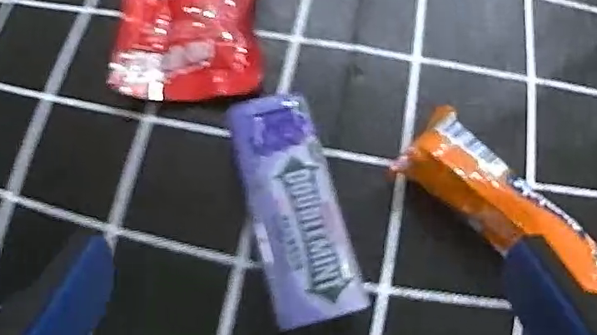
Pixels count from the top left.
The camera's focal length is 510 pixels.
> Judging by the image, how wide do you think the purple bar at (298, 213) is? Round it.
3 cm
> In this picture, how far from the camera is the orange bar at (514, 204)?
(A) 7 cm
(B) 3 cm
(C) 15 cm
(C) 15 cm
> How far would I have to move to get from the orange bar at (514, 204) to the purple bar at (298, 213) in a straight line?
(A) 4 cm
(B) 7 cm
(B) 7 cm
